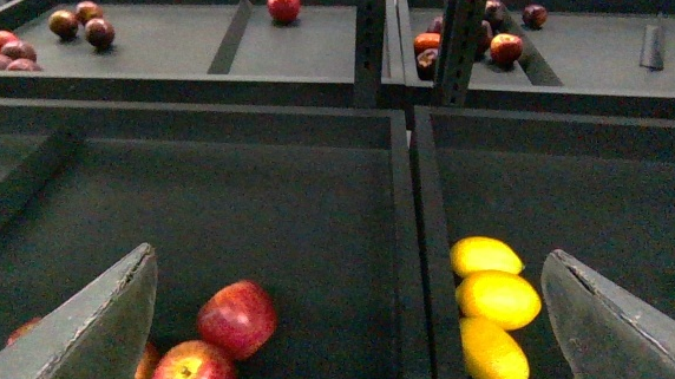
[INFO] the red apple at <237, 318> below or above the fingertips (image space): below
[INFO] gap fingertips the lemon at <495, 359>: 43.4 cm
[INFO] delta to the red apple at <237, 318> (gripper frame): 8.5 cm left / 31.9 cm down / 26.5 cm forward
